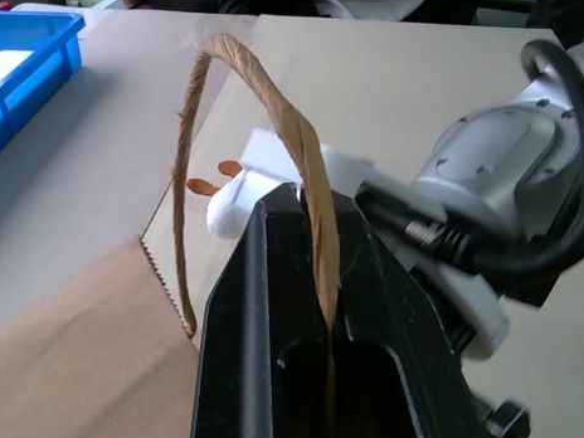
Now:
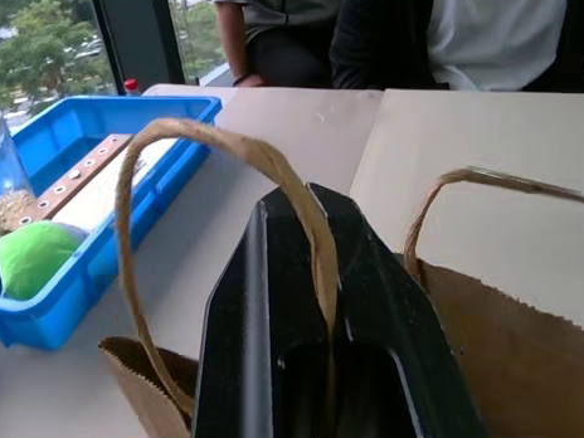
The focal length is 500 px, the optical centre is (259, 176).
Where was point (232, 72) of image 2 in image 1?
[122, 1]
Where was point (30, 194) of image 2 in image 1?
out of view
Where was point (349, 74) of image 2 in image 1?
[234, 3]
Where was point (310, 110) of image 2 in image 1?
[182, 33]
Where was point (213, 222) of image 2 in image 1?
[68, 139]
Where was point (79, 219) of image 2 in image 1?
out of view
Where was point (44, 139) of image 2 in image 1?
out of view
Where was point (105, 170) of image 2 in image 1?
out of view
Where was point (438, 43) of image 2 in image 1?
out of view
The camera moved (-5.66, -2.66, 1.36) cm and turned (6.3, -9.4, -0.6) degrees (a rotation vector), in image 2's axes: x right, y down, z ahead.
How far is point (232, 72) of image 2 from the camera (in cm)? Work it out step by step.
In image 1: (122, 1)
Lens distortion: small
With the camera's turn undone = (122, 1) rotated by (-6.3, 9.4, 0.6) degrees = (211, 64)
Parallax in x = 211 - 232 = -21 px
Pixels from centre = 211 - 259 = -48 px
Depth = (focal length * move right - pixels from centre * move ahead) / parallax = (500 * (-5.66) - (-48) * 1.36) / (-21) = (-2830 - (-65.28)) / (-21) = -2764.72 / (-21) = 131.7 cm
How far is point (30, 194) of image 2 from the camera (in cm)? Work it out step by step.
In image 1: out of view, so can't triangulate
Depth by eye ≈ 48.3 cm
